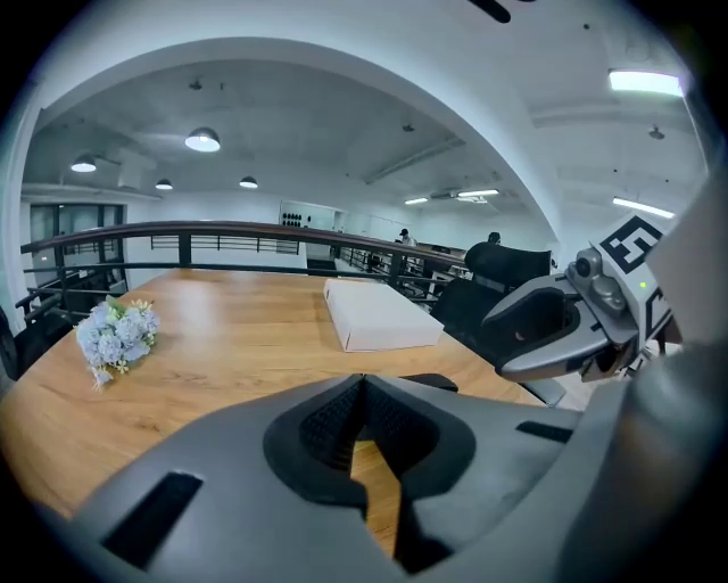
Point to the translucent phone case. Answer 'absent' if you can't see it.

absent

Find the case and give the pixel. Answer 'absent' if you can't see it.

(438, 382)

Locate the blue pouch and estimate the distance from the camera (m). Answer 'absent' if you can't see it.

absent

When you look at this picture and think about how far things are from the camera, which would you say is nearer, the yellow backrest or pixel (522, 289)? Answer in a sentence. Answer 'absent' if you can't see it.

absent

